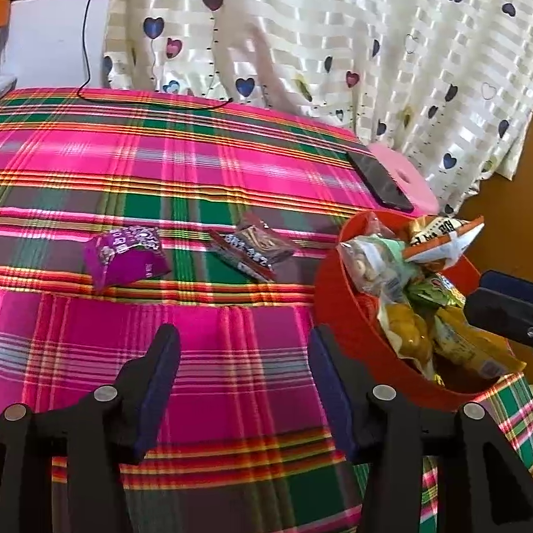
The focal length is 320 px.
Question: Consider the red bowl located at (359, 336). Is the purple packet to its right or its left in the image?
Answer: left

Question: Looking at this image, is the purple packet narrow enough for a gripper whose fingers open to 1.9 cm?
Answer: no

Question: To put the purple packet where the phone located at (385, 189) is, should it go right or left in the photo?
Answer: right

Question: Compared with the phone, is the red bowl located at (359, 336) closer to the camera or farther from it?
Answer: closer

Question: For reaching the phone, does the red bowl located at (359, 336) go up or down in the picture?
Answer: up

Question: Does moving the purple packet to where the phone is mean moving it farther from the camera or closer to the camera?
Answer: farther

Question: For the red bowl located at (359, 336) to reach the purple packet, which vertical direction in the image does it need to move?
Answer: up

